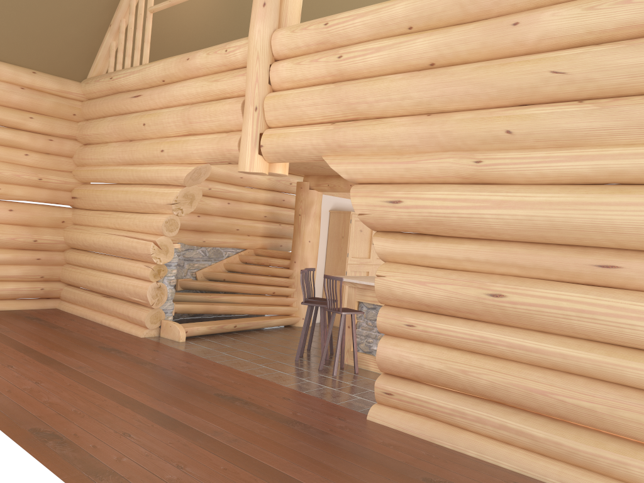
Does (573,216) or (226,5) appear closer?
(573,216)

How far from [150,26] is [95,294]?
4.84 meters

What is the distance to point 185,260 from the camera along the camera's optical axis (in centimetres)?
1084

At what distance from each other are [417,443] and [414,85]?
11.5ft

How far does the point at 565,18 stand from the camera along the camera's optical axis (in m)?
4.80

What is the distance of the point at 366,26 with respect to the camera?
6.23 meters

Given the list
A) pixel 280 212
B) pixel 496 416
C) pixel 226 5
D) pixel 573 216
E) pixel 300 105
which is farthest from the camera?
pixel 280 212

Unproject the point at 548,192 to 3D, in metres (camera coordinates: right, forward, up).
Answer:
(1.93, 4.75, 0.42)

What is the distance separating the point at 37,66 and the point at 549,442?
10208 mm

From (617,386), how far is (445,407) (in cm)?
151

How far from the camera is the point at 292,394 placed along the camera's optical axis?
6.43 metres

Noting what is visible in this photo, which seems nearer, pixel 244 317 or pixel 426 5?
pixel 426 5

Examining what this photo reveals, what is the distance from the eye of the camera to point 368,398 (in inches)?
257

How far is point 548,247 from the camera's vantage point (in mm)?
4861

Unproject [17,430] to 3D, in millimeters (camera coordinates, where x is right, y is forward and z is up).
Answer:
(-2540, 4658, -1578)

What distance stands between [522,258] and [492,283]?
346 mm

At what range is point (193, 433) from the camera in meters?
4.95

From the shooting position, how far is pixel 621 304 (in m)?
4.33

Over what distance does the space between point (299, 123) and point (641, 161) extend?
3.91 metres

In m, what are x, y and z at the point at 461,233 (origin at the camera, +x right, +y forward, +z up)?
(1.34, 5.35, 0.08)

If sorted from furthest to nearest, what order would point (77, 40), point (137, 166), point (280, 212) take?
point (280, 212) > point (77, 40) > point (137, 166)

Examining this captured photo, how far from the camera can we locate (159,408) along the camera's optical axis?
18.1 ft

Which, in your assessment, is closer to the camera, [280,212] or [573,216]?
[573,216]
